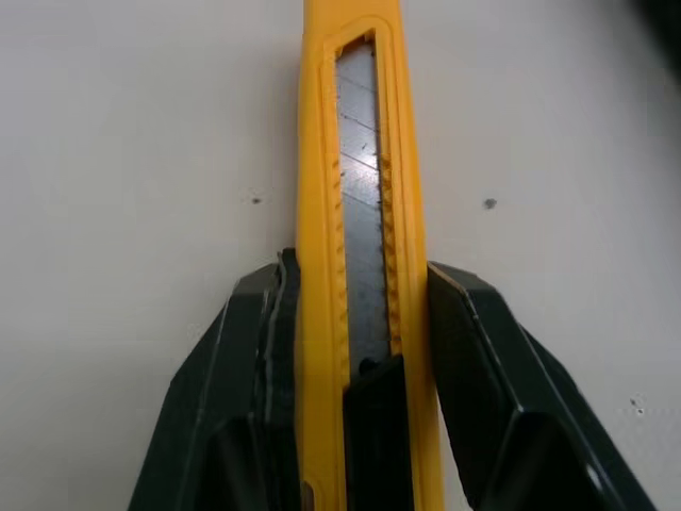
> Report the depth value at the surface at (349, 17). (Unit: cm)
10.4 centimeters.
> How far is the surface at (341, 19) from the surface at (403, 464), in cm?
10.3 centimeters.
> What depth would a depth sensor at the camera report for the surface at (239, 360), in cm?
6.2 centimeters.
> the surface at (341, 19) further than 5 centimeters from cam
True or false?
True.
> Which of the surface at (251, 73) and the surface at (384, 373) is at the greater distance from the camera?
The surface at (251, 73).
